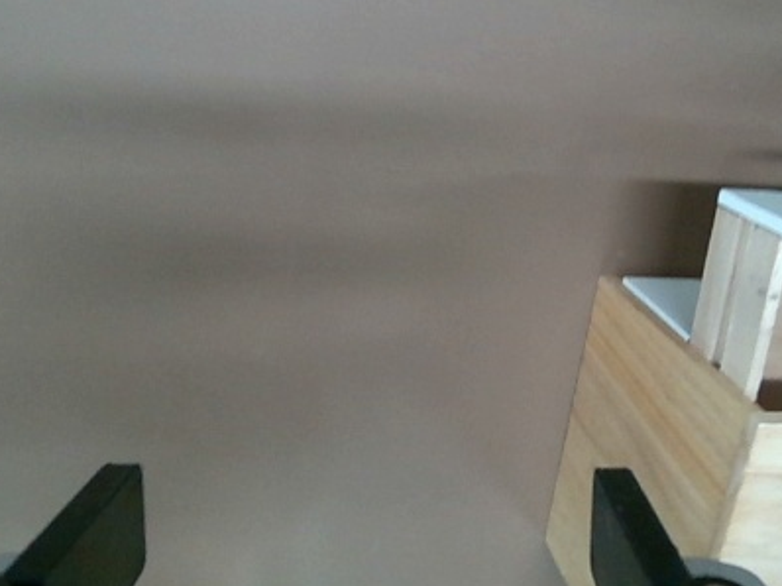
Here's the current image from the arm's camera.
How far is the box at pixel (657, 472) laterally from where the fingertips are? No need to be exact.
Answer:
Right: 166 mm.
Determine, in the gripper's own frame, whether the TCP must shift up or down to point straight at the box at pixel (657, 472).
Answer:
Down.
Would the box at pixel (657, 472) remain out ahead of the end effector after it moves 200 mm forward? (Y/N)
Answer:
Y.
